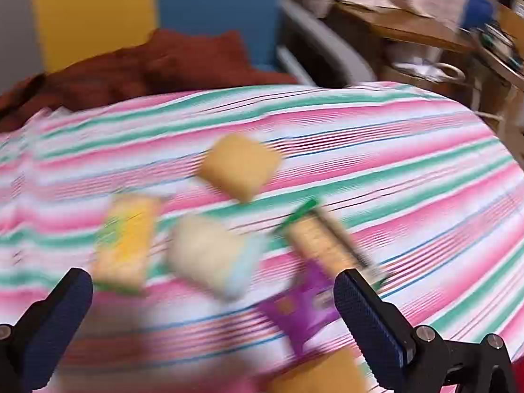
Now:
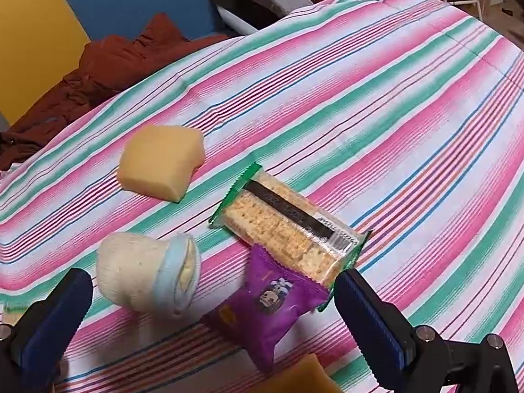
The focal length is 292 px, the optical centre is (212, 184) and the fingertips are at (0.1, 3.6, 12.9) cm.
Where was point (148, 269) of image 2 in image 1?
[228, 253]
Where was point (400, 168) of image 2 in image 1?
[417, 235]
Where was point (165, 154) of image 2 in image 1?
[250, 162]
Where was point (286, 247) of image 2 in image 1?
[334, 266]
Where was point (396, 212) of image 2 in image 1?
[409, 265]
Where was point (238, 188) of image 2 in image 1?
[302, 212]
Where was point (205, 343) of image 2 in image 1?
[257, 324]
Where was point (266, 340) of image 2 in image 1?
[310, 332]
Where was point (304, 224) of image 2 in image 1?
[348, 254]
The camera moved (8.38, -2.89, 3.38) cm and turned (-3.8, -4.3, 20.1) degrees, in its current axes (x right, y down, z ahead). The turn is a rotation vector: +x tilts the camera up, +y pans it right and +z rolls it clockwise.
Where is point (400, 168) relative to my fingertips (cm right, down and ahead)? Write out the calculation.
Same point in image 1: (417, 235)
Lens distortion: too large to triangulate
Depth ≈ 19.5 cm
Right of the camera ≈ 14.8 cm
Down from the camera ≈ -1.3 cm
From the fingertips = (right, down, depth) - fingertips = (14.8, -1.3, 19.5) - (0.1, 3.6, 12.9) = (14.7, -4.9, 6.6) cm
If I closed now, would that point be between the fingertips? no
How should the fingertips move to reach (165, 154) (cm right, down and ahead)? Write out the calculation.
Same point in image 1: (250, 162)
Lens distortion: small
With the camera's turn undone = (250, 162) rotated by (3.8, 4.3, -20.1) degrees = (259, 127)
Parallax in x = 259 - 165 = 94 px
Pixels from centre = 259 - 212 = 47 px
Depth = (focal length × move right - pixels from centre × move ahead) / parallax = (292 × 8.38 - 47 × 3.38) / 94 = (2446.96 - 158.86) / 94 = 2288.1 / 94 = 24.3 cm
Right of the camera = (x - centre x) × depth / focal length = (165 - 212) × 24.3 / 292 = -3.9 cm
Down from the camera = (y - centre y) × depth / focal length = (154 - 184) × 24.3 / 292 = -2.5 cm
From the fingertips = (right, down, depth) - fingertips = (-3.9, -2.5, 24.3) - (0.1, 3.6, 12.9) = (-4.0, -6.1, 11.4) cm
If I closed now, would that point be between the fingertips? no
